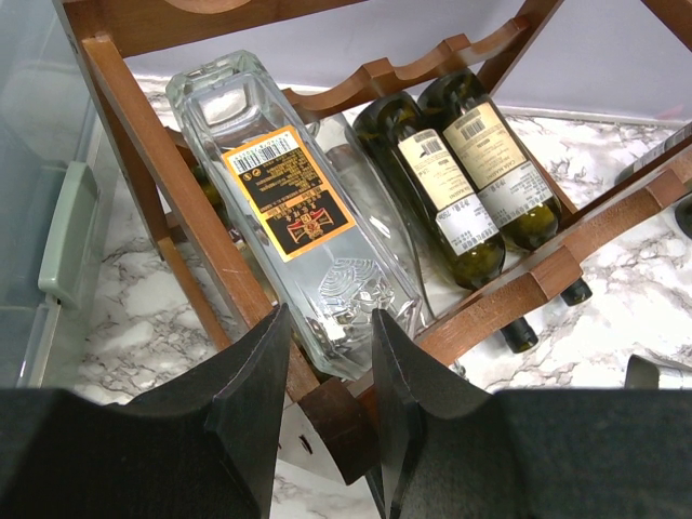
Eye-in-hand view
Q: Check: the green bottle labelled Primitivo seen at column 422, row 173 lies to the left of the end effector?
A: no
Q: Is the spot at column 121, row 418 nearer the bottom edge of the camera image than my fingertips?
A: Yes.
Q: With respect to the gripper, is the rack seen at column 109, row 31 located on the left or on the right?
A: Left, judging by the image.
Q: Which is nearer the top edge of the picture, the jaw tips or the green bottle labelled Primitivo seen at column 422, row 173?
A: The green bottle labelled Primitivo seen at column 422, row 173 is nearer the top of the picture than the jaw tips.
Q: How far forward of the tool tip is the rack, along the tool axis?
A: It's 113 mm.
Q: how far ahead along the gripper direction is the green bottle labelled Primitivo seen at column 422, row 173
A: About 253 mm.
